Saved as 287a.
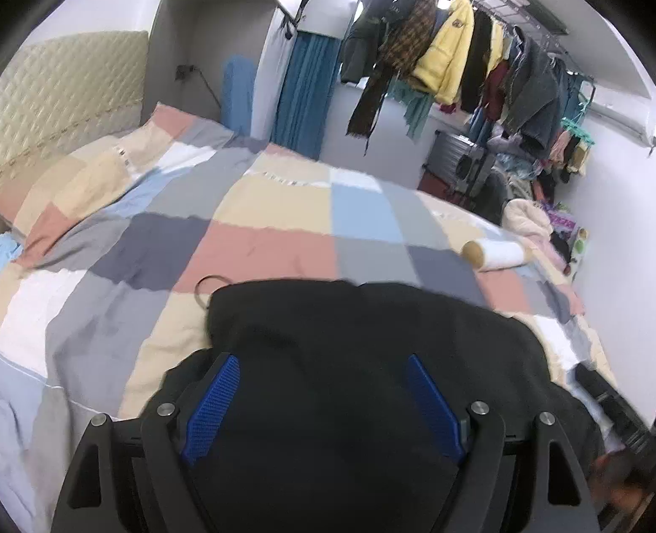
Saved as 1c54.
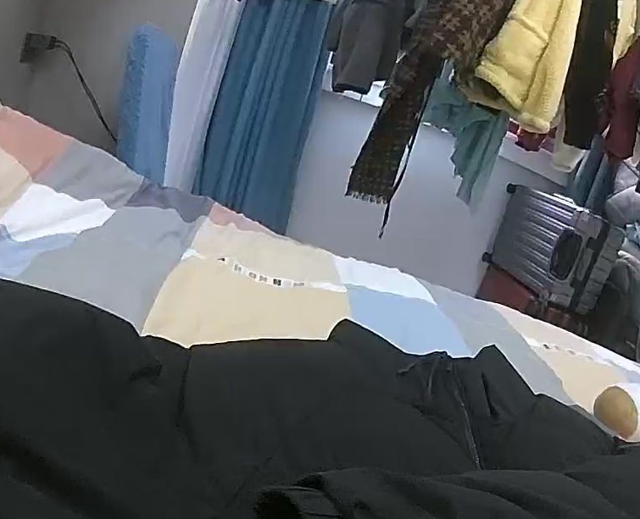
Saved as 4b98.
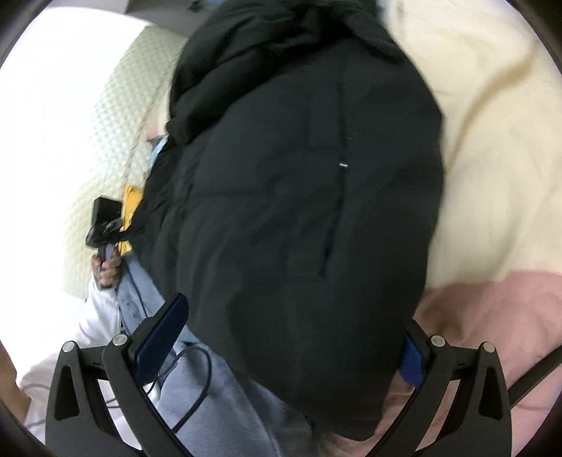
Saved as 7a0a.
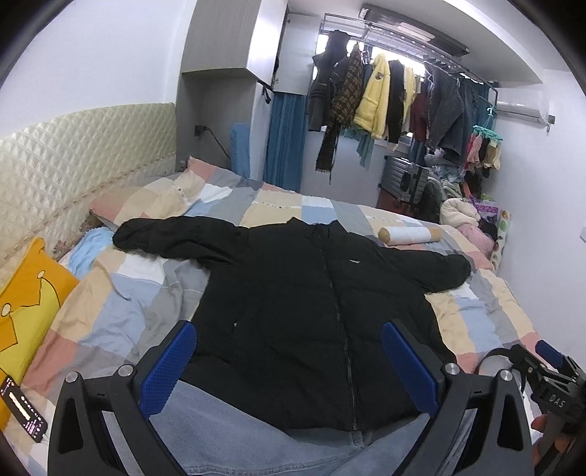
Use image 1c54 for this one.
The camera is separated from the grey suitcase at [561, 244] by 75 inches.
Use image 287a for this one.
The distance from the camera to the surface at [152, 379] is 8 inches.
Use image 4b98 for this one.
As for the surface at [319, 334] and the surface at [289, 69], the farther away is the surface at [289, 69].
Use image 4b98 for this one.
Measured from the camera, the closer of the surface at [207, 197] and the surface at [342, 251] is the surface at [342, 251].
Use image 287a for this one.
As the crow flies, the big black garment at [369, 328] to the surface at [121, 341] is 11 inches.
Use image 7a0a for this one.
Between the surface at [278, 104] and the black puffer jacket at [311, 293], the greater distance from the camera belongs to the surface at [278, 104].
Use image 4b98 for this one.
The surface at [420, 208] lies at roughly 4 inches from the camera.
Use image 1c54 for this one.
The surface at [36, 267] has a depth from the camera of 21 inches.
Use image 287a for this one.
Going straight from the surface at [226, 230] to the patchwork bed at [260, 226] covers 3 inches.
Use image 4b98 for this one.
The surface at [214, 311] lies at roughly 6 inches from the camera.
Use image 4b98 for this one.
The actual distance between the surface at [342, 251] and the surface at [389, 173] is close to 2 inches.
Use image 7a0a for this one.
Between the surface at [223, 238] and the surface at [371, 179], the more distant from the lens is the surface at [371, 179].
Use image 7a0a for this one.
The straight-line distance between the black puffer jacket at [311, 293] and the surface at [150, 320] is 15 inches.
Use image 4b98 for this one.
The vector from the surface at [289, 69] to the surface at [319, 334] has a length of 10 inches.
